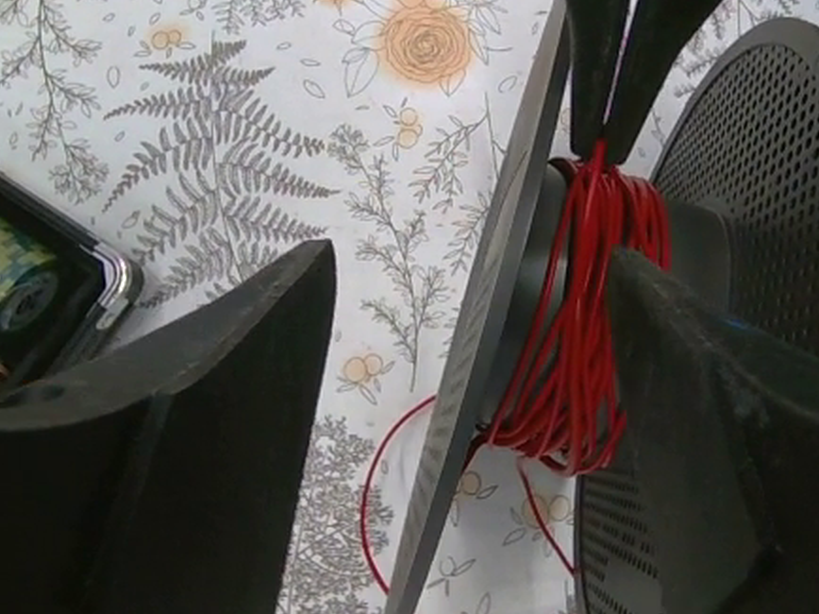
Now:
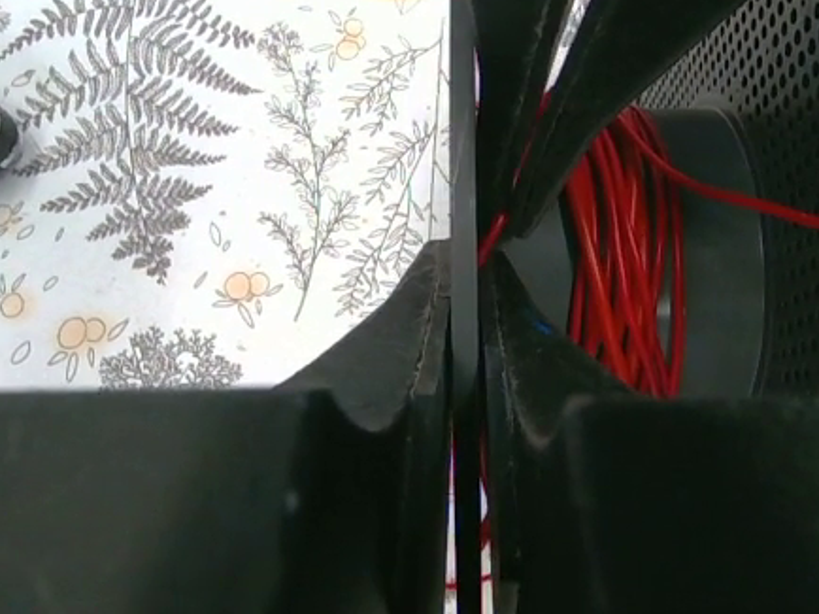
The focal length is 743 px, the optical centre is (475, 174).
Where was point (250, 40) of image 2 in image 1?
[320, 146]
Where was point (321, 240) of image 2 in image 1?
[419, 315]
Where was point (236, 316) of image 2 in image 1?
[359, 396]
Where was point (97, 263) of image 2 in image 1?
hidden
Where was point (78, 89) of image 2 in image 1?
[180, 220]
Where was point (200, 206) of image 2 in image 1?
hidden
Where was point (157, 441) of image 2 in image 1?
on the gripper
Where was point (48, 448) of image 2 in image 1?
on the gripper
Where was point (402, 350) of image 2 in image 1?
on the gripper
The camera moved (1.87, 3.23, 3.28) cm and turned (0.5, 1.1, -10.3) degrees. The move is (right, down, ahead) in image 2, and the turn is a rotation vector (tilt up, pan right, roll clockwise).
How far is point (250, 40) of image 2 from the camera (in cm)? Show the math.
Same point in image 1: (320, 146)
Lens distortion: small
Corrected for the turn = (320, 146) rotated by (-0.5, -1.1, 10.3) degrees = (312, 124)
Parallax in y = 124 - 40 = 84 px
Pixels from centre = 124 - 174 = -50 px
Depth = (focal length * move down - pixels from centre * move ahead) / parallax = (743 * 3.23 - (-50) * 3.28) / 84 = (2399.89 - (-164)) / 84 = 2563.89 / 84 = 30.5 cm
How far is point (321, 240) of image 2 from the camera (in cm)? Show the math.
Same point in image 1: (419, 315)
Lens distortion: small
Corrected for the turn = (419, 315) rotated by (-0.5, -1.1, 10.3) degrees = (380, 308)
Parallax in y = 308 - 240 = 68 px
Pixels from centre = 308 - 174 = 134 px
Depth = (focal length * move down - pixels from centre * move ahead) / parallax = (743 * 3.23 - 134 * 3.28) / 68 = (2399.89 - 439.52) / 68 = 1960.37 / 68 = 28.8 cm
